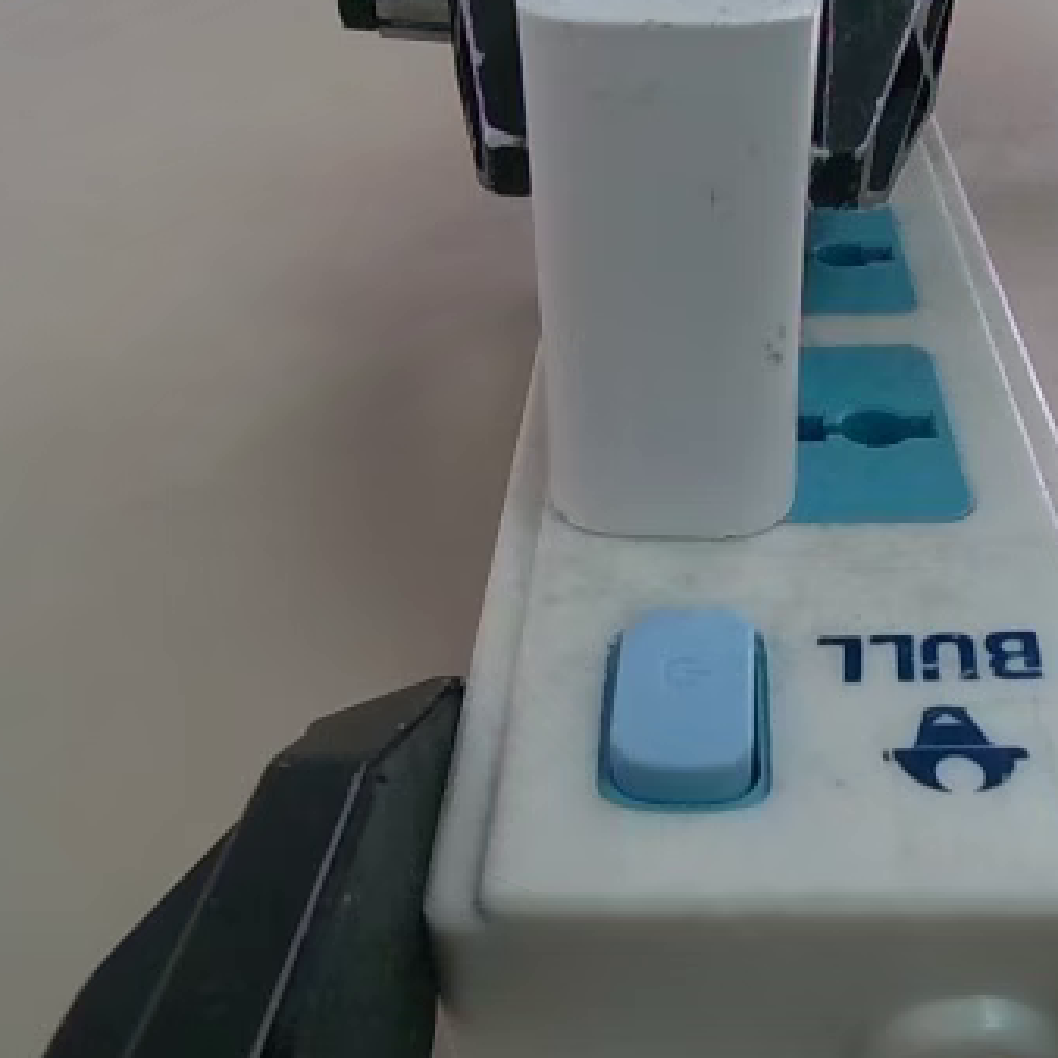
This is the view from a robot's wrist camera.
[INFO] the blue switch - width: 1.2 cm
